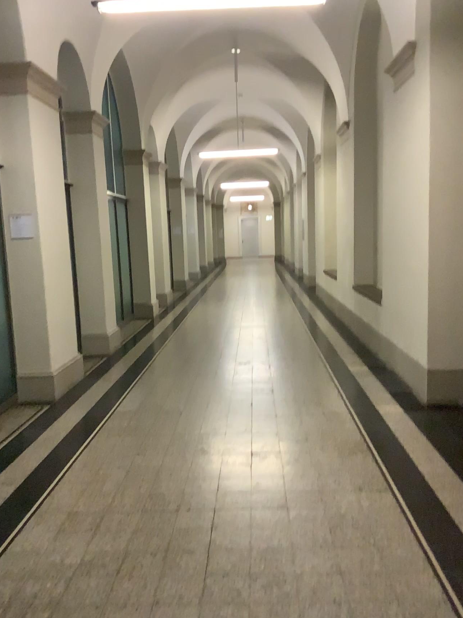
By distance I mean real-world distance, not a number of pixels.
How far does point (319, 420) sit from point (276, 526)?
5.50 ft

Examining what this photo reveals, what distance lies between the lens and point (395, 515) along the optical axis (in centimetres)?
303

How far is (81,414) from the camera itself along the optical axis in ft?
16.0

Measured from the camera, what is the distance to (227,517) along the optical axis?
10.0 feet

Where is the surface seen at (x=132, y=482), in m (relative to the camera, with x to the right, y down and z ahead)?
(-0.61, 1.07, 3.54)

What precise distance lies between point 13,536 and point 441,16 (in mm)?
4651

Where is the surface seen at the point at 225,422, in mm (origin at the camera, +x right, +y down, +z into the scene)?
(-50, 901, 4542)

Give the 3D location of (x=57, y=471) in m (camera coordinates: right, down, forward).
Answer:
(-1.13, 1.06, 3.74)

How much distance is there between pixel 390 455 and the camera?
383 cm

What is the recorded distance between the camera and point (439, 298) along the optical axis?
4.78 meters

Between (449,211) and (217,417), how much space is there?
8.31ft

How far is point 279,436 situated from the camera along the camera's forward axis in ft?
13.9

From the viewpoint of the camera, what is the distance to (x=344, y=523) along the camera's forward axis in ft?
9.73

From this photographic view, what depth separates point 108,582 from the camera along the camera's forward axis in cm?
252

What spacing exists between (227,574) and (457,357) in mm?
3066

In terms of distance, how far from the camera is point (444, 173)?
4632mm
